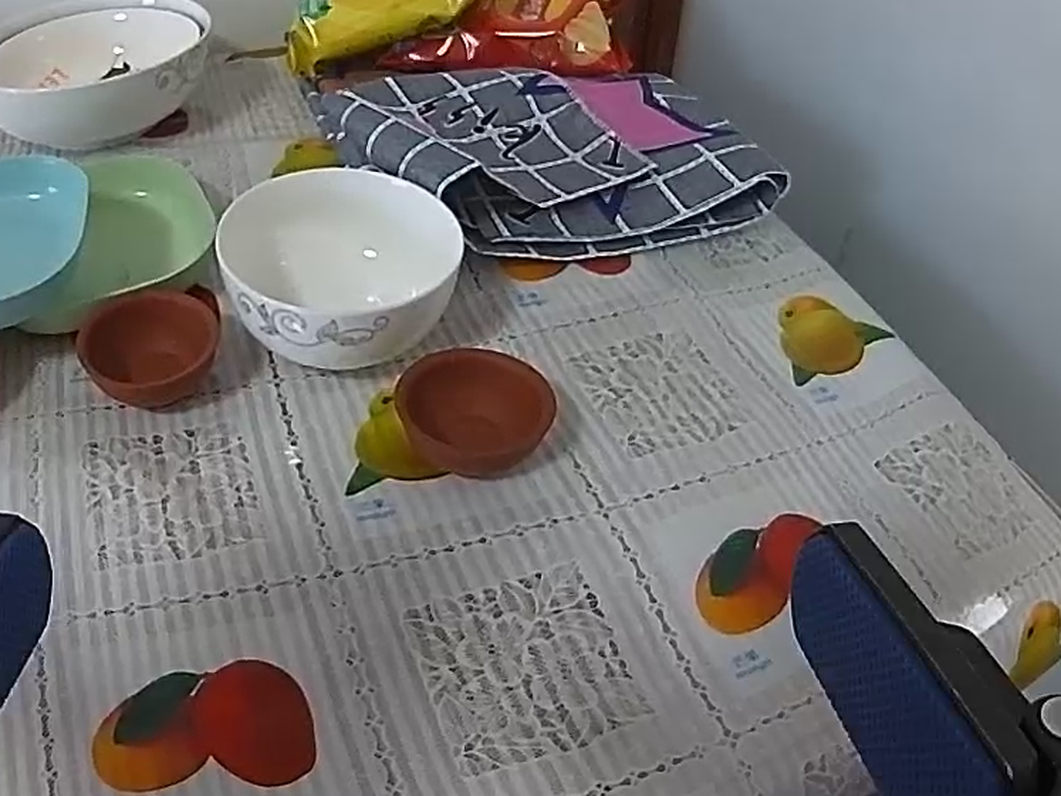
(1) Which way does the white bowl at x=337, y=265 travel if it's shoved outward, away from the photo's middle, right or left?
Solution: left
(2) Would pulling the white bowl at x=337, y=265 to the right bring it closer to the centre of the photo?
Solution: yes
(3) To drag the green plate at x=148, y=233 toward the centre of the photo, which way should it be pulled, right or left?
Solution: right
